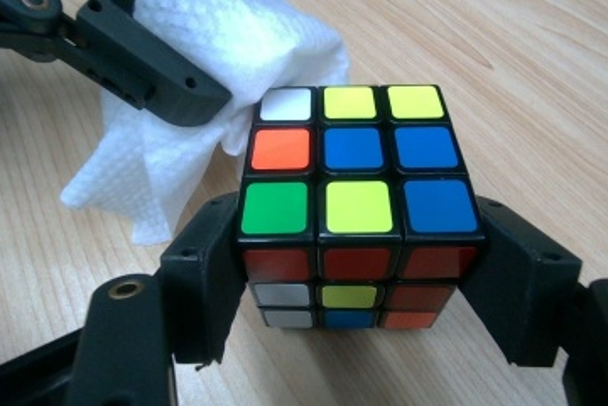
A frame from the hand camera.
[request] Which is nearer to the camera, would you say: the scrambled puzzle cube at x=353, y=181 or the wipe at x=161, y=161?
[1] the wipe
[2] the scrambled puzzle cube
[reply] [2]
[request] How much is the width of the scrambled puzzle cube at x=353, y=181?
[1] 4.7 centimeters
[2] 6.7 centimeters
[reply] [1]
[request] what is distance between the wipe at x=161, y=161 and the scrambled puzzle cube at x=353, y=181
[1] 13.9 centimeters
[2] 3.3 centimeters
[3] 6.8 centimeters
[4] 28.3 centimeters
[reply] [3]
